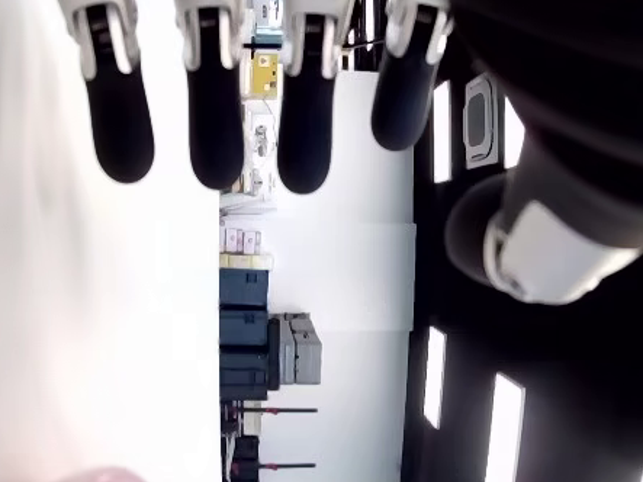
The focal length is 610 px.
Depth of the spot at pixel (510, 447) from the viewer?
~3.29 m
Depth of the spot at pixel (142, 267) from the viewer?
~0.23 m
Depth of the spot at pixel (376, 241) from the viewer?
~4.71 m
Depth of the spot at pixel (13, 386) from the viewer?
~0.10 m
Depth of the spot at pixel (388, 273) from the viewer?
~4.73 m
Depth of the spot at pixel (476, 478) from the viewer?
~3.66 m
Distance of the spot at pixel (466, 415) from the lens?
~3.90 m
Between the spot at pixel (376, 241) and the spot at pixel (142, 267), what's the distance?
~4.51 m
